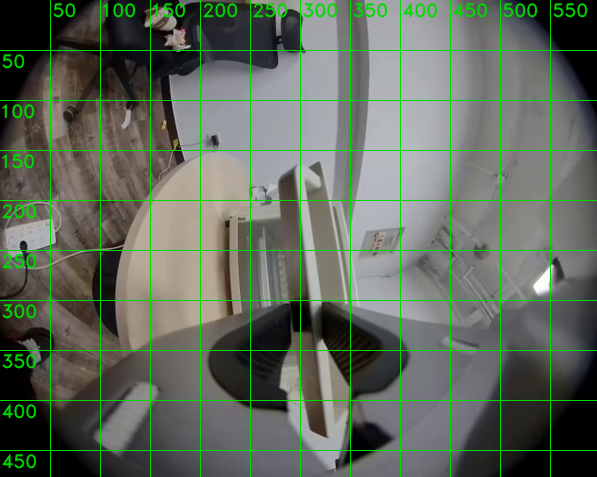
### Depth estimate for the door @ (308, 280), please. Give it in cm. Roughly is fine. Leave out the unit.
10

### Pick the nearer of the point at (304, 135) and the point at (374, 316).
point at (374, 316)

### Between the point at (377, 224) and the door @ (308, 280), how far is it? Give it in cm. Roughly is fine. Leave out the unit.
146

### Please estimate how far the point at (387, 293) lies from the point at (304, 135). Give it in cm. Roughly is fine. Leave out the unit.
212

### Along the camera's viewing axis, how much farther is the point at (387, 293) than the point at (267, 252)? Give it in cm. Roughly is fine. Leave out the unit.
141

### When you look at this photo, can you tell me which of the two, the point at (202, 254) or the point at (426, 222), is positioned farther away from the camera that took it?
point at (426, 222)

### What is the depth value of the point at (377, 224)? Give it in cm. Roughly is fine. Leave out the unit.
133

